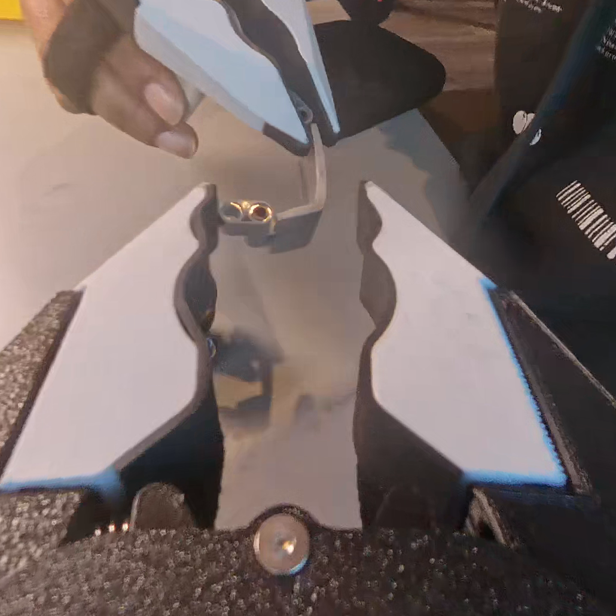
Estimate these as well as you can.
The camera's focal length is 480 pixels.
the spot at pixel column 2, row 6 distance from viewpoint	36 cm
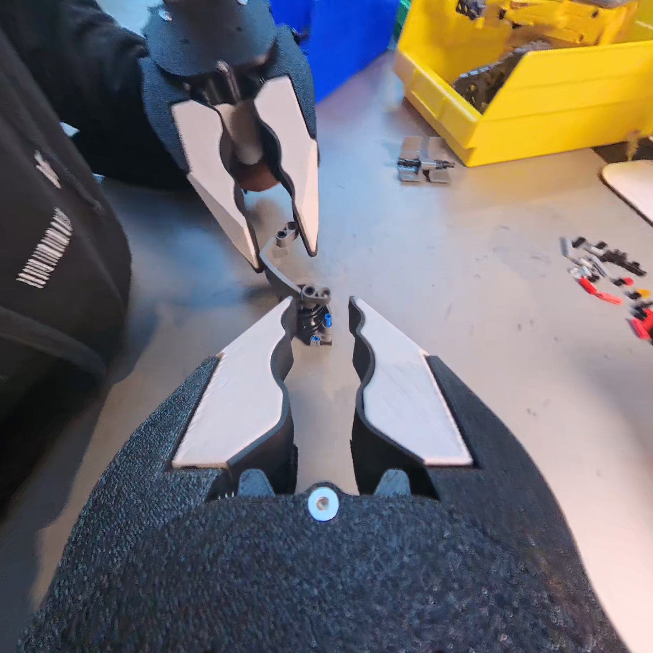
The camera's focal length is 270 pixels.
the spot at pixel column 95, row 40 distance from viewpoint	24 cm
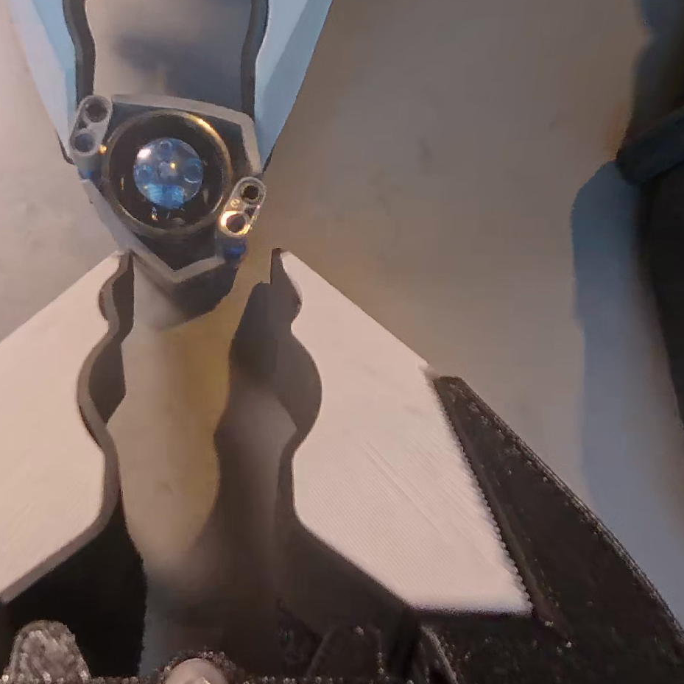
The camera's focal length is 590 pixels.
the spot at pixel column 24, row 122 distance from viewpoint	16 cm
